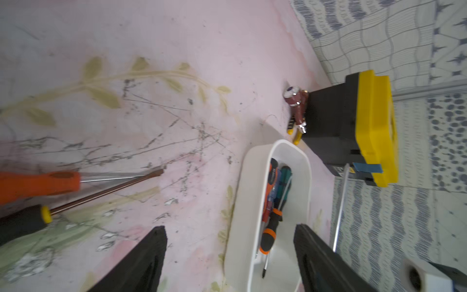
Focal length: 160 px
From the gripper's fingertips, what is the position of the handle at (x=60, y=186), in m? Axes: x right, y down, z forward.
(-0.140, -0.017, 0.039)

